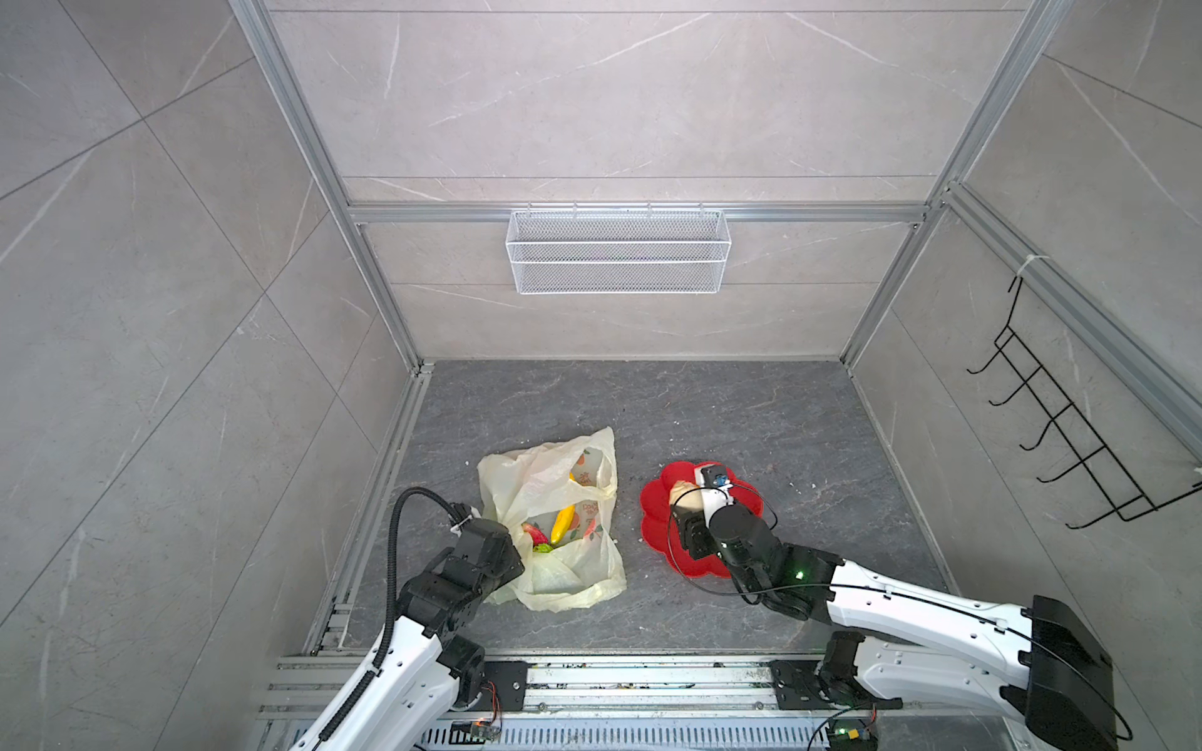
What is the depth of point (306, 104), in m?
0.787
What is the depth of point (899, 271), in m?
1.026
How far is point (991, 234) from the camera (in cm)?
78.5
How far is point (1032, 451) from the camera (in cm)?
72.8
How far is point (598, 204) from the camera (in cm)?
92.0
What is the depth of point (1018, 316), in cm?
76.8
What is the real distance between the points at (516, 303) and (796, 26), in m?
0.757
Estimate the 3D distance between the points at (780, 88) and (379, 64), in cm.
67.0
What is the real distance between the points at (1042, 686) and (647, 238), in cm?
84.7
